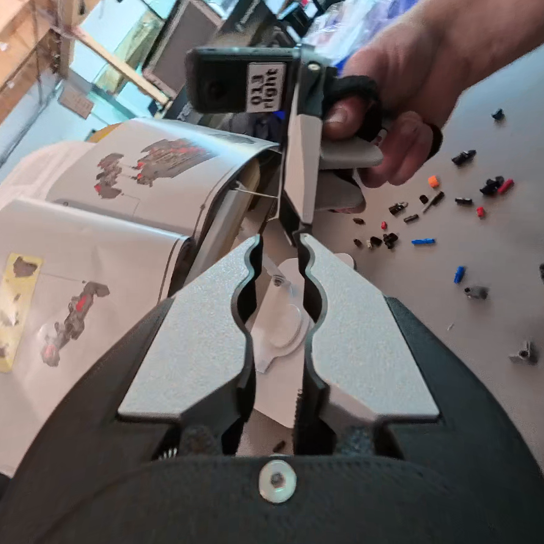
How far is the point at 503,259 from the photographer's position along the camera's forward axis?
0.260 metres

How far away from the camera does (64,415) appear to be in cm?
6.4

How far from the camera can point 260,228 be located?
2.146ft

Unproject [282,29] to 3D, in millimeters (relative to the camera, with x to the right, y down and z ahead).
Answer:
(24, -540, 673)

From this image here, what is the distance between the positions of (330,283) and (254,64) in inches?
8.52

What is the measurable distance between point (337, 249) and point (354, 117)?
261 mm

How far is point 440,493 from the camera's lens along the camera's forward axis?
0.048 metres

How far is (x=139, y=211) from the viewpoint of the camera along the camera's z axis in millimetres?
314

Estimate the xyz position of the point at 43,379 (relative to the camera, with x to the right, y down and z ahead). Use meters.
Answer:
(-0.195, 0.091, 0.266)

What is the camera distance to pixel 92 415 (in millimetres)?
64

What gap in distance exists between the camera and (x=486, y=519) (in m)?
0.045

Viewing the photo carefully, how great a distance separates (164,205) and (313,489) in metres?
0.304

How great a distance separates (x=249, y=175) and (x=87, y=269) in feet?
0.641

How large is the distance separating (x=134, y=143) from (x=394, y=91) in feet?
0.975

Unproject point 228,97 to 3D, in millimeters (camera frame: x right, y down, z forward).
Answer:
(-35, -143, 250)

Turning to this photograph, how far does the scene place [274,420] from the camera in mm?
367

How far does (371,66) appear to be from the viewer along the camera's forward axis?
19.6 centimetres
